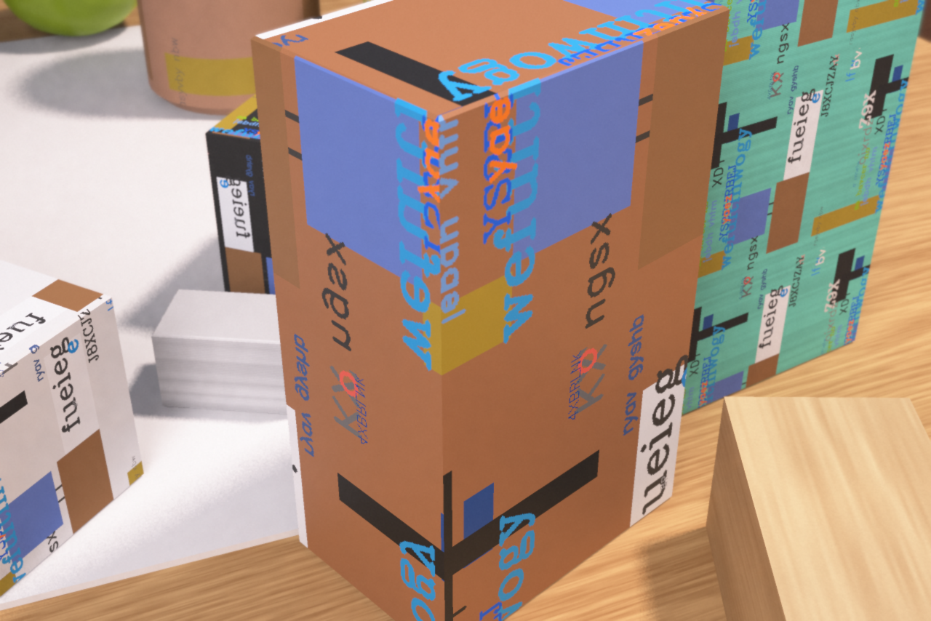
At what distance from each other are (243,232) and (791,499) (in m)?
0.214

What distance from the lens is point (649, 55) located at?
10.76 inches

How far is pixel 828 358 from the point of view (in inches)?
16.95

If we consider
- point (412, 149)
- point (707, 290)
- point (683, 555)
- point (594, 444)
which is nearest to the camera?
point (412, 149)

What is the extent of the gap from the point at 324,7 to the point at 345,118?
1.654 ft

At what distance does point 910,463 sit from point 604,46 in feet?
0.436

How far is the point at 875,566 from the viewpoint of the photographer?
280 millimetres

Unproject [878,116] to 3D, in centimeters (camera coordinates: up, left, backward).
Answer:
(6.0, -12.9, -38.6)

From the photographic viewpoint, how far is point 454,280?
25.7 centimetres

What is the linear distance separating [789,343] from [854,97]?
0.087m

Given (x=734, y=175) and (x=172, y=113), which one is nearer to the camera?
(x=734, y=175)

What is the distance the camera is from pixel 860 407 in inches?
12.97

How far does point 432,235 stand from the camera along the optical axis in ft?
0.820

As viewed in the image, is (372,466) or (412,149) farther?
(372,466)

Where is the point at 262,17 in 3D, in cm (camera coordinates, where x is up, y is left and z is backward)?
(13.6, 9.4, -57.2)

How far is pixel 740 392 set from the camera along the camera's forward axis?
414mm

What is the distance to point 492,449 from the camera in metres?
0.291

